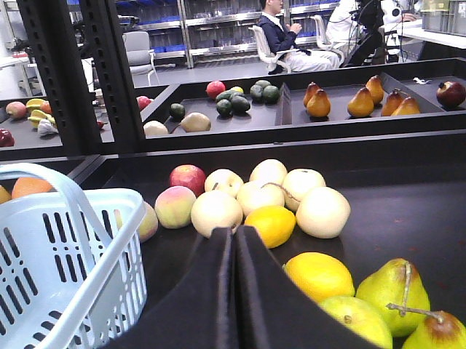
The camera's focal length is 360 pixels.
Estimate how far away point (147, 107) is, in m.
1.252
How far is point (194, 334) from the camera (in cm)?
6.1
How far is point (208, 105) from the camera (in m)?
1.430
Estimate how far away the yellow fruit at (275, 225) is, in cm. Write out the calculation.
Actual size ~ 6.4 cm
Endpoints: (259, 208), (287, 238)
Size in pixels = sqrt((287 - 259)**2 + (238 - 208)**2) = 41 px
Distance = focal length * actual size / size in pixels = 360 * 6.4 / 41 = 56.2 cm
